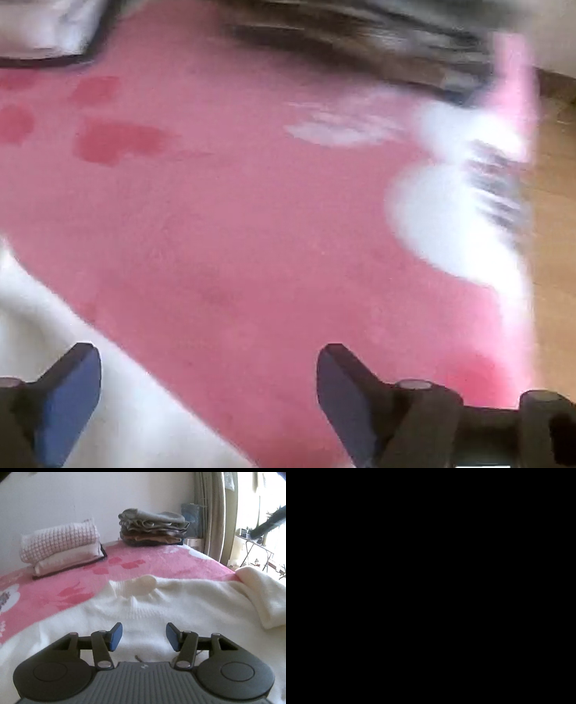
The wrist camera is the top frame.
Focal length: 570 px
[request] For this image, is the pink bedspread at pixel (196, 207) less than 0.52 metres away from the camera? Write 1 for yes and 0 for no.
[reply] 1
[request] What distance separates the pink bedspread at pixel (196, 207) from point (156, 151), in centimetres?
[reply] 6.6 centimetres
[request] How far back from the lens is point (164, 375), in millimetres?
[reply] 298 millimetres
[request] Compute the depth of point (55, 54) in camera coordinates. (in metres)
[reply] 0.477 metres
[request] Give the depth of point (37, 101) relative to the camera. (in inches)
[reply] 17.8 inches
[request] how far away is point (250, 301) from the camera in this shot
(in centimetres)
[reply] 33.2 centimetres
